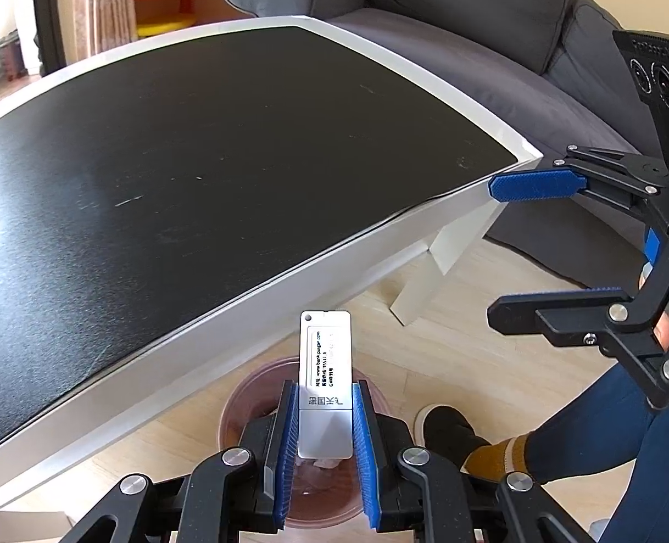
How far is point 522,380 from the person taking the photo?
2.200 feet

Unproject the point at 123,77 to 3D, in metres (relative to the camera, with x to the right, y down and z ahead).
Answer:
(-0.247, -0.244, 0.300)

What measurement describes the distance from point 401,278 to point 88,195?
2.192ft

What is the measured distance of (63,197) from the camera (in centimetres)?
18.1

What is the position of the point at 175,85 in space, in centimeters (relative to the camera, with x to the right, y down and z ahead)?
(-16.3, -20.2, 28.9)

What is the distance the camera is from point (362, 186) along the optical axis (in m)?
0.229

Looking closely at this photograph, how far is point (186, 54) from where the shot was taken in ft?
1.145

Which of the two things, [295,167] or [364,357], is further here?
[364,357]

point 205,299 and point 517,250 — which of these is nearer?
point 205,299

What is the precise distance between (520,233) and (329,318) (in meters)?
0.888

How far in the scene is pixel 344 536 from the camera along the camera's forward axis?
43.5 centimetres

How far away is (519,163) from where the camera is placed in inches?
12.70

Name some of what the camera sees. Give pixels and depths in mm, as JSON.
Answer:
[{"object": "small printed box", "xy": [324, 378], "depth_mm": 117}]

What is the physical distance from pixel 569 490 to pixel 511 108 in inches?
34.03

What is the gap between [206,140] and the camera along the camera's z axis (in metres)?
0.234

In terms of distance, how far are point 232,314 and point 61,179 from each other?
0.614 ft

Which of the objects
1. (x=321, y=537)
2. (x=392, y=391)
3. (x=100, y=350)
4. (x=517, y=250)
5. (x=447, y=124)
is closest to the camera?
(x=100, y=350)

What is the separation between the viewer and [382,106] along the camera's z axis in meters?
0.317
